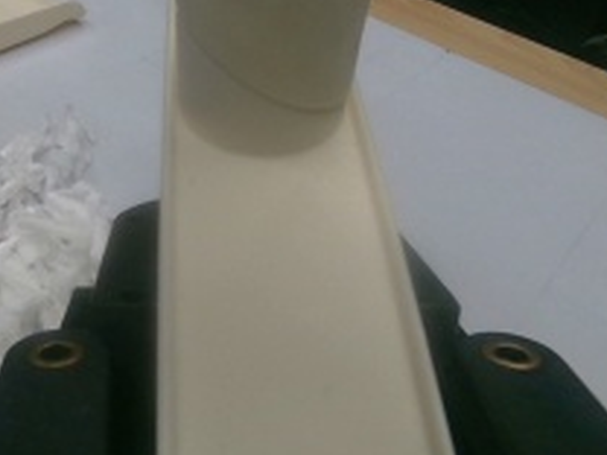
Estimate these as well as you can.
The spot at (334, 380) is how far from the camera? No need to be exact. Say it as you would aloud.

Seven centimetres.

Checking: how far is the spot at (124, 377) from my camera right now? No need to be exact. Say it as you would aloud.

Eight centimetres.

Using depth, how far is the spot at (124, 377) from the spot at (205, 132)? No need to be exact. Say it as you would aloud.

Four centimetres.

